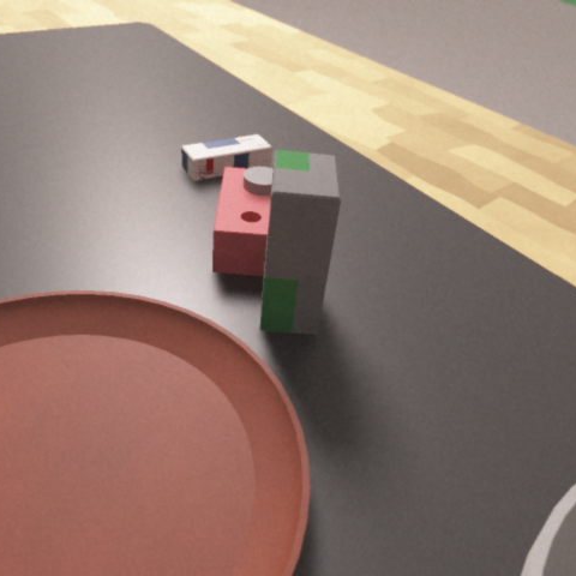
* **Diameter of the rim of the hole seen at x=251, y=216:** 1.0 cm
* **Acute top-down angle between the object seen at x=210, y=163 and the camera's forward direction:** 55 deg
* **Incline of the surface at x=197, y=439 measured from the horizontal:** 0 deg
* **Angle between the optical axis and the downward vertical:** 51 deg
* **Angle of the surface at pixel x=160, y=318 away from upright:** 56 deg
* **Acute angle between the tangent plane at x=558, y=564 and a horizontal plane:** 68 deg
